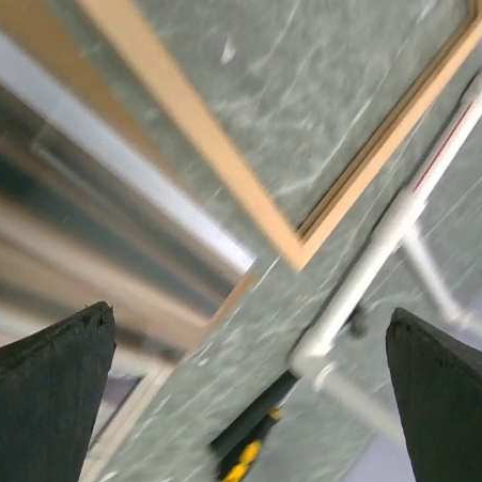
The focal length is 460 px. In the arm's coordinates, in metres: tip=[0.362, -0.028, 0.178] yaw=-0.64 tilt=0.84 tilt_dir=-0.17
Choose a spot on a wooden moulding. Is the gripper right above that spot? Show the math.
Wooden moulding: at (288, 235)
Where the gripper would land: (47, 178)
Gap right in the picture ≈ 0.172 m
Gap up in the picture ≈ -0.092 m
Picture right, in the arm's axes = (cos(yaw), sin(yaw)) = (cos(-0.64), sin(-0.64)) = (0.802, -0.597)
Picture up, in the arm's axes = (-sin(yaw), cos(yaw)) = (0.597, 0.802)
Move = gap right · picture right + gap up · picture up = 0.172 · (0.802, -0.597) + (-0.092) · (0.597, 0.802) = (0.083, -0.176) m
New position = tip + move = (0.362, -0.028) + (0.083, -0.176) = (0.445, -0.204) m
Length of the move = √(0.083² + (-0.176)²) = 0.195 m
Lined up (within 0.02 m)? 0.195 ≥ 0.02, so no
